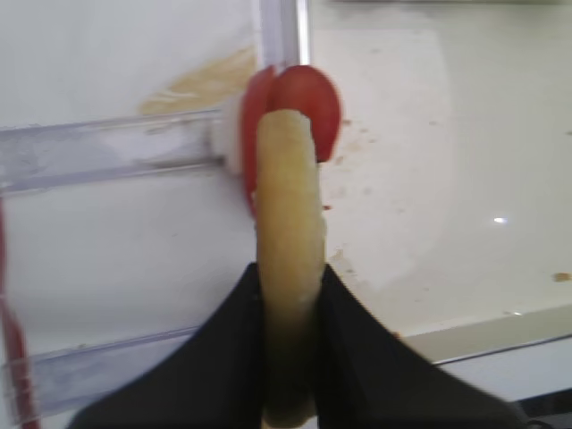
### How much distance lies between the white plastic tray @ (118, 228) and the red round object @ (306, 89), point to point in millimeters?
142 mm

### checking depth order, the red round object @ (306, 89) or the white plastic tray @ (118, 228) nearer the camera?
the red round object

